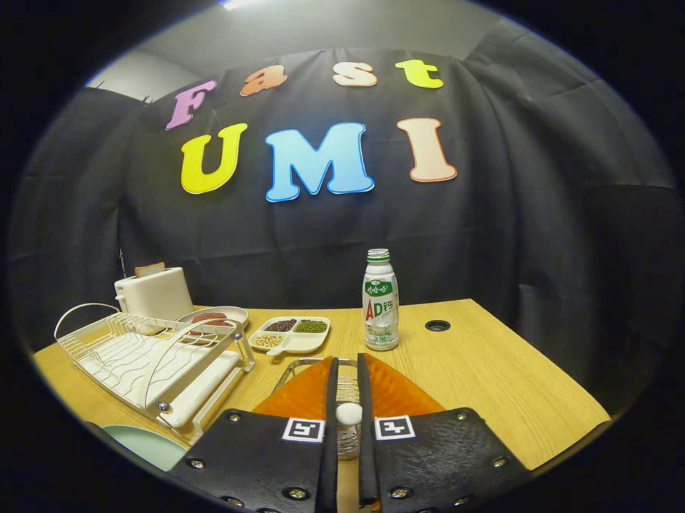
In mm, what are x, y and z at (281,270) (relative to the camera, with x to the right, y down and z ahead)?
(-194, 50, 725)

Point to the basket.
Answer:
(347,387)

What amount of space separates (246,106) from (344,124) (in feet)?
1.413

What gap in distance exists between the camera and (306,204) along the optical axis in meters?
0.711

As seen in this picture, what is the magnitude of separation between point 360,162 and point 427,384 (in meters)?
0.700

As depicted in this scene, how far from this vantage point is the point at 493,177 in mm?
632

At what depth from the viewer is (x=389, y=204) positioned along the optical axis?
27.41 inches

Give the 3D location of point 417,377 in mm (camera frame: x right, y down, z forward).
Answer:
(105, 195, 274)

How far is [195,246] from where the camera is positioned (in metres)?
0.729

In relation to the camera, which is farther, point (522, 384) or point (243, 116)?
point (243, 116)

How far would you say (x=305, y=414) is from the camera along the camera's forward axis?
7.2 centimetres

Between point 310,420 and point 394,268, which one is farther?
point 394,268

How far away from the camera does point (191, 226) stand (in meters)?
0.726

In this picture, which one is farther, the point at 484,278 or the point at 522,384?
the point at 484,278

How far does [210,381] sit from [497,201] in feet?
2.990

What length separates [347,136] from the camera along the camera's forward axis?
2.261 ft

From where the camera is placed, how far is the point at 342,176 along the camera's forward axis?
700 millimetres

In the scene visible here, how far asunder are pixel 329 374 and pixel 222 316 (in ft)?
1.764
